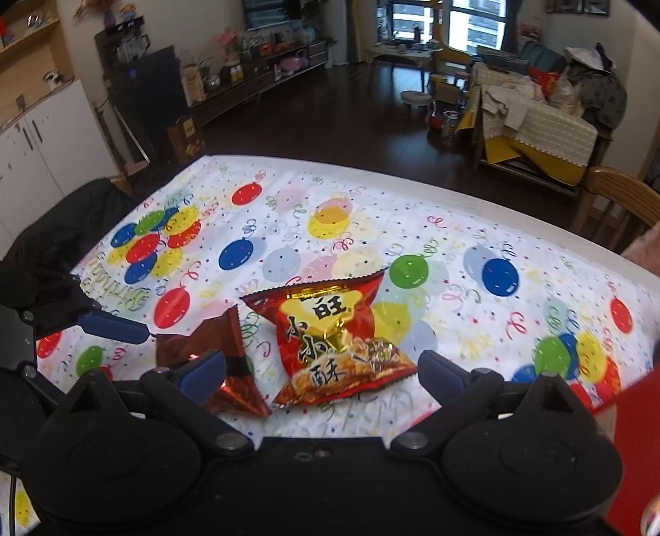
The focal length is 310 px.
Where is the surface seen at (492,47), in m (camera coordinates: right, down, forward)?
(2.286, -3.180, 2.784)

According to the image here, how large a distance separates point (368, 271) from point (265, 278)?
101 mm

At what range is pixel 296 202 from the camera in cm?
36.9

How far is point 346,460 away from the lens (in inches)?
2.04

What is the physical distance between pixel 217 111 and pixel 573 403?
2.713 metres

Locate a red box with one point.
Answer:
(635,454)

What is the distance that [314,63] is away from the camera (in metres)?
3.169

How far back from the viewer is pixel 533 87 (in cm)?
124.5

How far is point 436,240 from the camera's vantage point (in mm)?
313

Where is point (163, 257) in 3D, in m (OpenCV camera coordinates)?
(-0.191, -0.029, 0.329)

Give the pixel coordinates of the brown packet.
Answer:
[231, 371]

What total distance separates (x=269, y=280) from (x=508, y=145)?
174.6cm

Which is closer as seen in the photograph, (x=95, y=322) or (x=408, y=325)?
(x=95, y=322)

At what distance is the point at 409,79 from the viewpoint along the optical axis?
2.979m

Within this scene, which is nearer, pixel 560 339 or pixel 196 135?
pixel 560 339

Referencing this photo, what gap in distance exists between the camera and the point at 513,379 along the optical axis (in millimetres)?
210

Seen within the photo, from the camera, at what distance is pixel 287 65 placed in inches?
109.36

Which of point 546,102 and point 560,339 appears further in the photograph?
point 546,102

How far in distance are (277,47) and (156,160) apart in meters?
1.976
